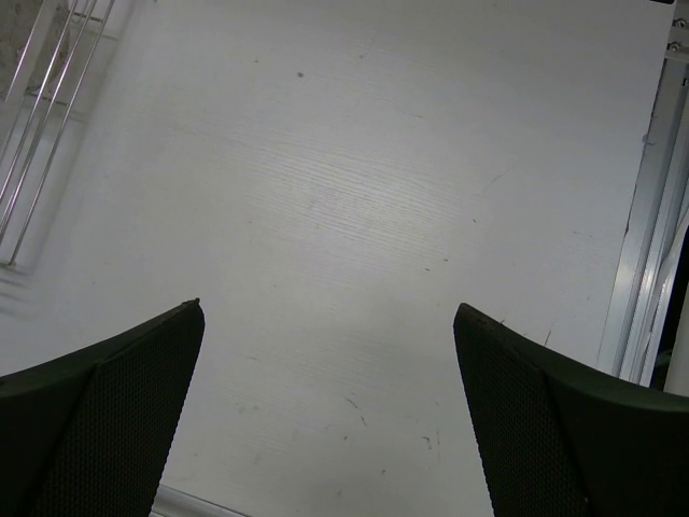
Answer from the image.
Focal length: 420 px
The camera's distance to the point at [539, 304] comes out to 43.9 cm.
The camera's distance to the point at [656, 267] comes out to 43.5 cm.
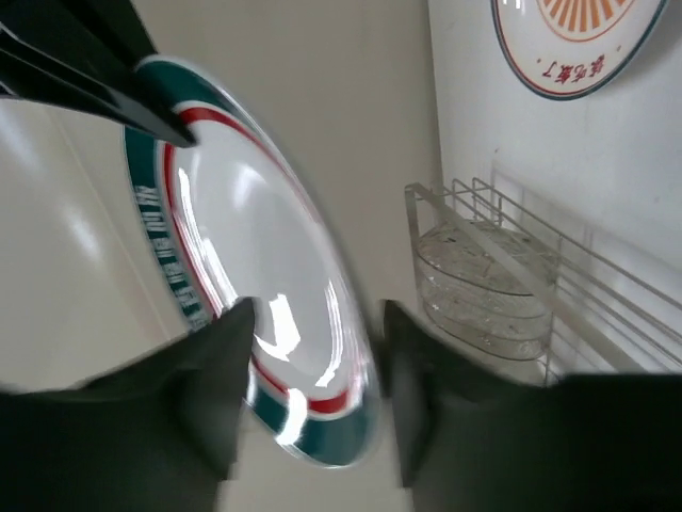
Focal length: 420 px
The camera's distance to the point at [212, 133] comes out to 18.6 cm.
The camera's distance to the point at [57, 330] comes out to 68.4 cm.
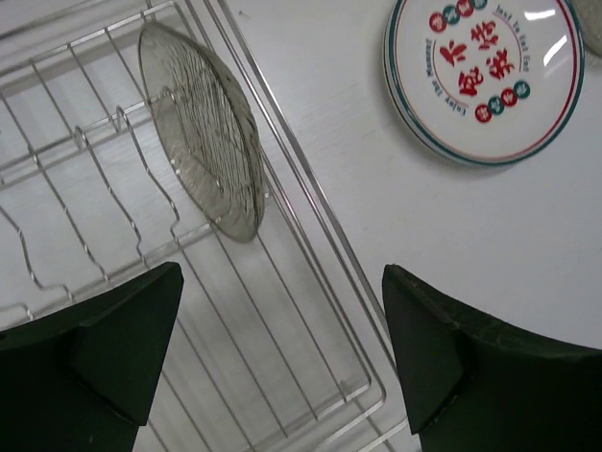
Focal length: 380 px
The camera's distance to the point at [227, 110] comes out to 19.2 cm.
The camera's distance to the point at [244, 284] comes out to 33.2 cm.
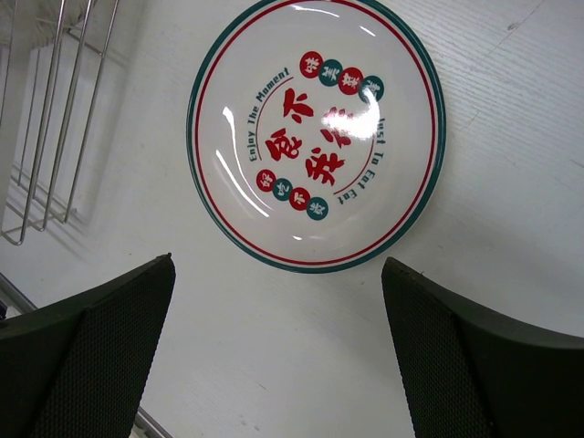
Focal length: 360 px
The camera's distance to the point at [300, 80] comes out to 26.6 cm.
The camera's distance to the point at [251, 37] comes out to 26.7 cm.
